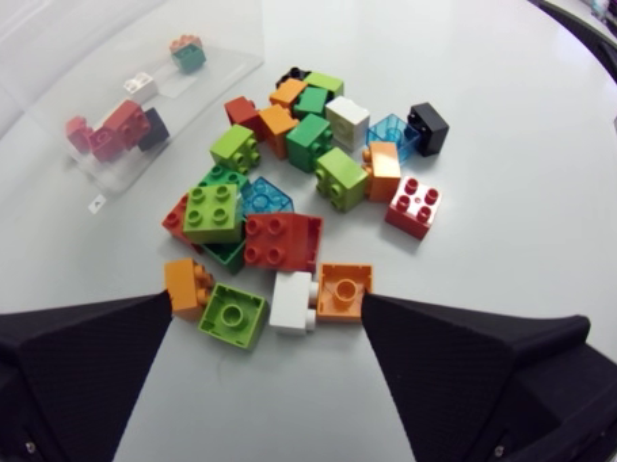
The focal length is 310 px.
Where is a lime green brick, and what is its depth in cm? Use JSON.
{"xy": [342, 176], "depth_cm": 19.2}
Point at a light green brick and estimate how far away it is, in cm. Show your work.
Location: (233, 149)
Opposite edges: (222, 135), (253, 166)
Size in the image = √((253 - 222)² + (166 - 135)²) = 44 px
Physical size ≈ 3.4 cm
Distance = focal length · physical size / size in the image = 310 · 3.4 / 44 = 24.0 cm
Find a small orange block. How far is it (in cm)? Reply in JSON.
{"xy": [189, 279], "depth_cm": 17.5}
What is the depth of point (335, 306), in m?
0.173
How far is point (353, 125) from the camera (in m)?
0.216
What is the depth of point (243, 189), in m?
0.219
